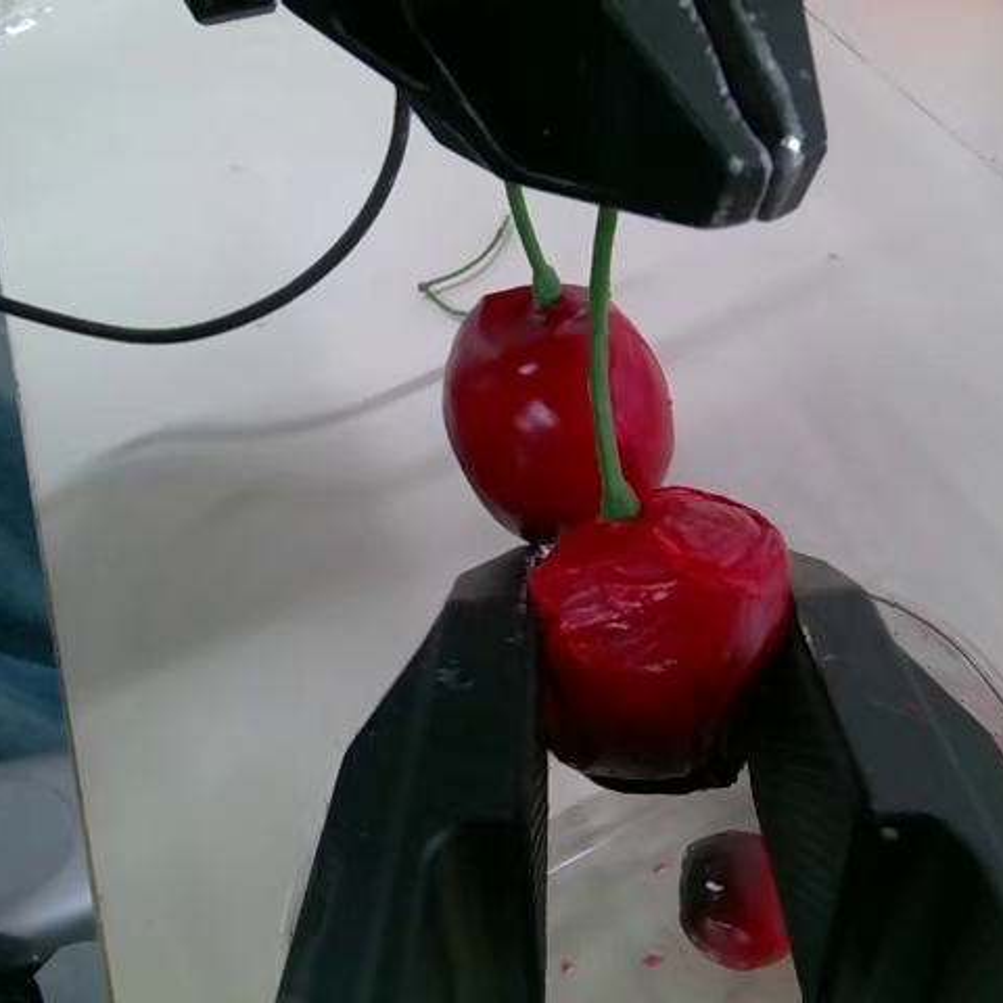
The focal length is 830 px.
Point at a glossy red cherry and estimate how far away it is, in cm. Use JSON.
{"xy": [665, 607], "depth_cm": 7.1}
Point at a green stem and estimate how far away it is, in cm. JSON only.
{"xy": [617, 496], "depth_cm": 8.1}
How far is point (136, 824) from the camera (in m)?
0.237
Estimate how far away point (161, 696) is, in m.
0.255
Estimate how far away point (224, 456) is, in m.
0.297
